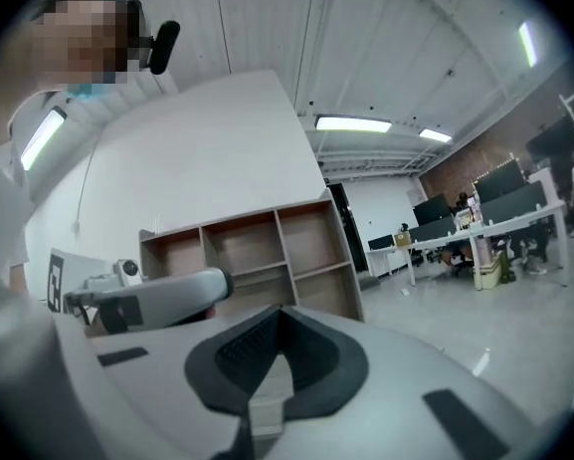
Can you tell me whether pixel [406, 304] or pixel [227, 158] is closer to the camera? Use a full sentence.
Weighing pixel [406, 304] against pixel [227, 158] for camera distance, the nearer is pixel [227, 158].
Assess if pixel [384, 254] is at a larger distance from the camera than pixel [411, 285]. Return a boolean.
True
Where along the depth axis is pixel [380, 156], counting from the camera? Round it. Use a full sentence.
Looking through the camera, pixel [380, 156] is about 299 cm away.
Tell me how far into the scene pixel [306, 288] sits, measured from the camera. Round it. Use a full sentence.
Pixel [306, 288] is at a depth of 66 cm.
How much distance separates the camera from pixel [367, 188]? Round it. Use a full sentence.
Judging by eye, pixel [367, 188] is 384 cm from the camera.
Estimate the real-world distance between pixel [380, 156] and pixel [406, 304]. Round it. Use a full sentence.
Measured point to point, pixel [380, 156] and pixel [406, 304] are 306 cm apart.
